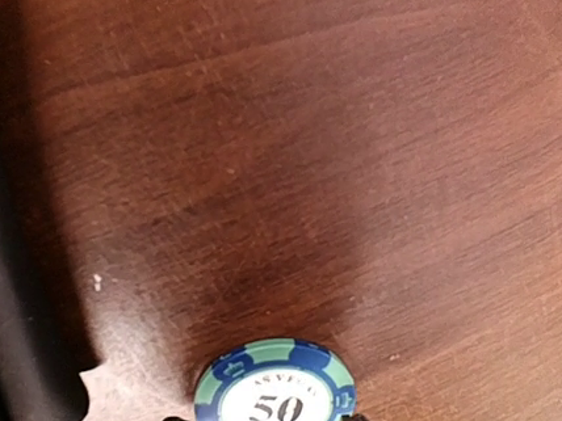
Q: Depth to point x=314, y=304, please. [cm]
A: 9.7 centimeters
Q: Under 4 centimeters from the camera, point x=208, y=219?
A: no
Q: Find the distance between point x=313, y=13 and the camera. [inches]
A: 3.1 inches
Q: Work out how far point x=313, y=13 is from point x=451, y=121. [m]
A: 0.036 meters
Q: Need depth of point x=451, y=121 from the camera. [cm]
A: 8.8 centimeters
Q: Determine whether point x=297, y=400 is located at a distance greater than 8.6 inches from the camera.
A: no
